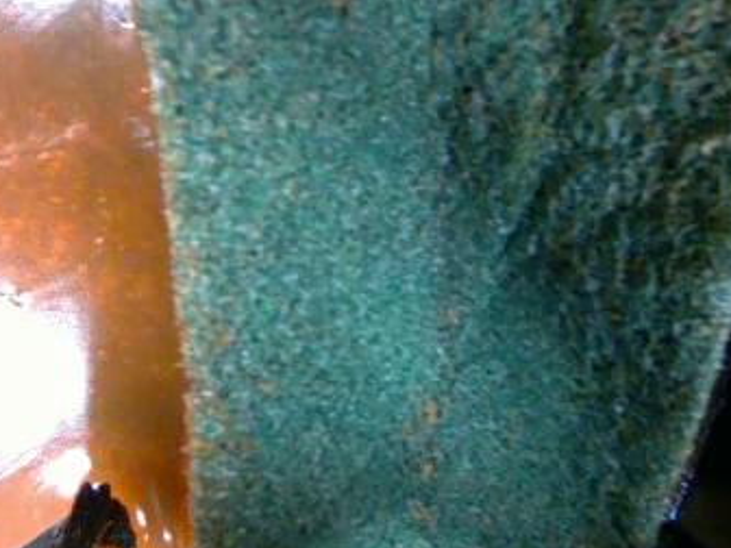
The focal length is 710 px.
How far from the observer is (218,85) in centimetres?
7.1

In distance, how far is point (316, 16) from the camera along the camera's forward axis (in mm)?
69

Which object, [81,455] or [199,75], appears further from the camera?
[81,455]

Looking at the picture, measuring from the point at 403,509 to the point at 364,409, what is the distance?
1.6 cm

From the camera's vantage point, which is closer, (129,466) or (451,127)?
(451,127)

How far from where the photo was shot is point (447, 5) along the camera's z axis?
0.071 metres

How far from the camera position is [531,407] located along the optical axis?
86 millimetres

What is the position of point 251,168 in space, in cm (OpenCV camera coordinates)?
(-1.2, -1.1, 7.4)

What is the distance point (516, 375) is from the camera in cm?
8.5

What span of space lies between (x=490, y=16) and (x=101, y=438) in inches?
2.83

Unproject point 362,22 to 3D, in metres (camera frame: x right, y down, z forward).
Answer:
(0.000, -0.025, 0.070)

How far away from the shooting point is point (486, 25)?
0.236ft

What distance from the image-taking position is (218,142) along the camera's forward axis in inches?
2.88

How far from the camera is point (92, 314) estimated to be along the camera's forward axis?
8.7cm

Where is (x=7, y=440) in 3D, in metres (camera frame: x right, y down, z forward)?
(-0.047, 0.022, 0.093)

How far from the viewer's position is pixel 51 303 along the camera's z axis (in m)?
0.086

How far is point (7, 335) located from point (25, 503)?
2.7cm

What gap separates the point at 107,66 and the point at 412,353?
0.047m

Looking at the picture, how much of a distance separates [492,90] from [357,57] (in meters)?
0.015
